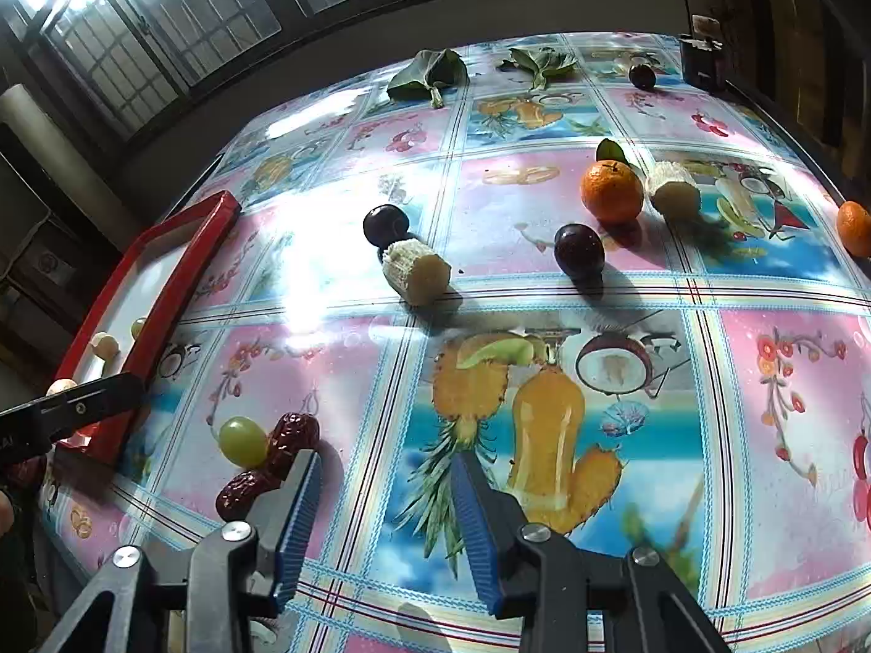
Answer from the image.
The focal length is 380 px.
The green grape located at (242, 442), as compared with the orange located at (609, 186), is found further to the left in the image.
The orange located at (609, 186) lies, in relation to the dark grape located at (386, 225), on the right side of it in the image.
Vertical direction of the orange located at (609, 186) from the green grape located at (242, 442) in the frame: up
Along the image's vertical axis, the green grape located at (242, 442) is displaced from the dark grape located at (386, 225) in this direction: down.
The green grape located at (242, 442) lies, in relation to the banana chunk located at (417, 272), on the left side of it in the image.
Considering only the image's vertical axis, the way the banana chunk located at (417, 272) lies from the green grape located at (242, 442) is up.
